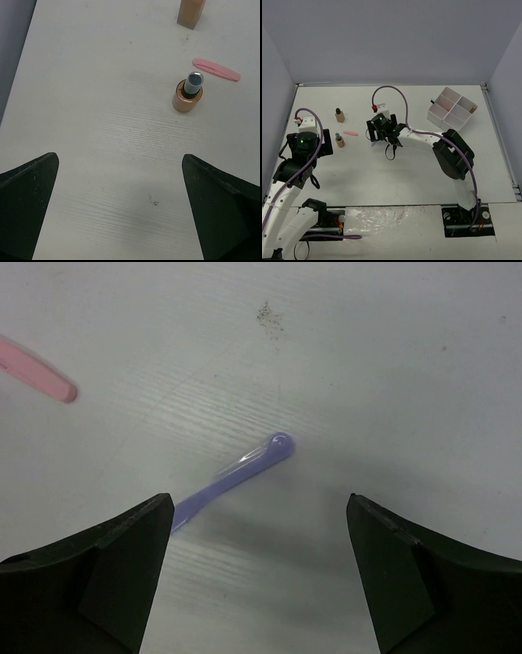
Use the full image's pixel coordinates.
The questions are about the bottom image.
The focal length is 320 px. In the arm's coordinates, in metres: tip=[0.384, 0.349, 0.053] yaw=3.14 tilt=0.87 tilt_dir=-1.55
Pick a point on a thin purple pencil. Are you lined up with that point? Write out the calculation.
Thin purple pencil: at (237, 475)
Where the gripper would land if lowered straight down: (261, 493)
Error right in the picture ≈ -0.014 m
Error up in the picture ≈ 0.010 m
Picture right, in the arm's axes = (cos(yaw), sin(yaw)) = (cos(3.14), sin(3.14)) = (-1.000, 0.002)
Picture up, in the arm's axes = (-sin(yaw), cos(yaw)) = (-0.002, -1.000)
Move = error right * picture right + error up * picture up = -0.014 * (-1.000, 0.002) + 0.010 * (-0.002, -1.000) = (0.014, -0.010) m
Target = tip + move = (0.384, 0.349) + (0.014, -0.010) = (0.398, 0.339) m
Length of the move = sqrt(0.014^2 + (-0.010)^2) = 0.017 m
Lined up (within 0.02 m)? 0.017 < 0.02, so yes
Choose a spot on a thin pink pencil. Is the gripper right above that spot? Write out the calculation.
Thin pink pencil: at (33, 372)
Where the gripper would land if lowered straight down: (261, 493)
Error right in the picture ≈ -0.139 m
Error up in the picture ≈ 0.074 m
Picture right, in the arm's axes = (cos(yaw), sin(yaw)) = (cos(3.14), sin(3.14)) = (-1.000, 0.002)
Picture up, in the arm's axes = (-sin(yaw), cos(yaw)) = (-0.002, -1.000)
Move = error right * picture right + error up * picture up = -0.139 * (-1.000, 0.002) + 0.074 * (-0.002, -1.000) = (0.139, -0.074) m
Target = tip + move = (0.384, 0.349) + (0.139, -0.074) = (0.523, 0.275) m
Length of the move = sqrt(0.139^2 + (-0.074)^2) = 0.157 m
Lined up (within 0.02 m)? 0.157 >= 0.02, so no
